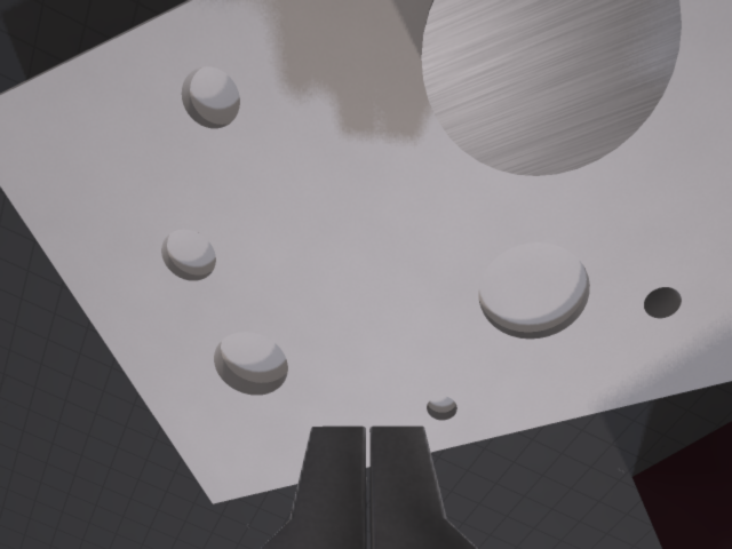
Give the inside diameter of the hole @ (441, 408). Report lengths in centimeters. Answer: 1
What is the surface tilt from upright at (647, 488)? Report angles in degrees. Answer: 0
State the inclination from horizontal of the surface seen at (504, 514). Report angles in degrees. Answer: 0
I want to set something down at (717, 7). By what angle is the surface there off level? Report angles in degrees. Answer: 0
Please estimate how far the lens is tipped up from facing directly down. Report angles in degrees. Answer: 26
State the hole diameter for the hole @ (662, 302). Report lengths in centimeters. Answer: 1
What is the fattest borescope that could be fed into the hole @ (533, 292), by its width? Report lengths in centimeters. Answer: 3
